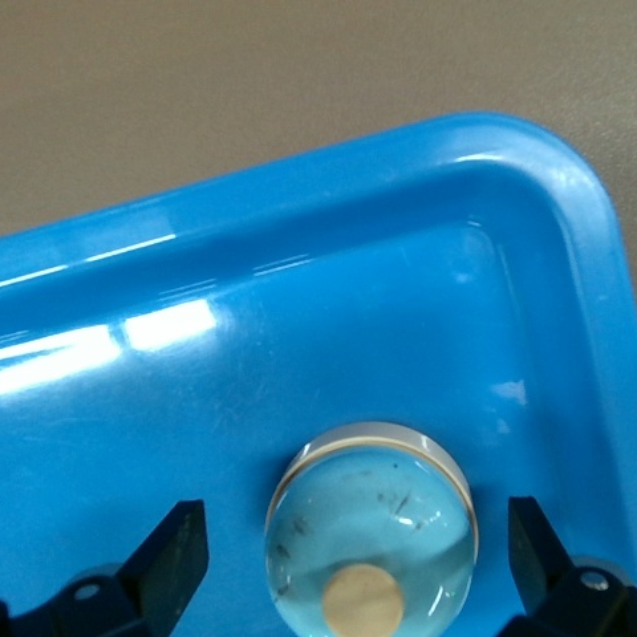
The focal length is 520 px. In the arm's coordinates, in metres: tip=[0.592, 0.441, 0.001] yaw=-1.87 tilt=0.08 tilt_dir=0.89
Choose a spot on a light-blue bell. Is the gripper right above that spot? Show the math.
Light-blue bell: pixel (370, 531)
Where the gripper would land: (356, 507)
Offset right in the image ≈ 0.008 m
Offset up in the image ≈ 0.010 m (measured parallel to the ground, though from here the point appears below the landing spot)
Image right, in the arm's axes = (cos(yaw), sin(yaw)) = (cos(-1.87), sin(-1.87)) = (-0.295, -0.956)
Image up, in the arm's axes = (-sin(yaw), cos(yaw)) = (0.956, -0.295)
Move = offset right × image right + offset up × image up = 0.008 × (-0.295, -0.956) + 0.010 × (0.956, -0.295) = (0.007, -0.011) m
Target = tip + move = (0.592, 0.441) + (0.007, -0.011) = (0.599, 0.430) m
Distance to move = √(0.007² + (-0.011)²) = 0.013 m
Lined up (within 0.02 m)? 0.013 < 0.02, so yes
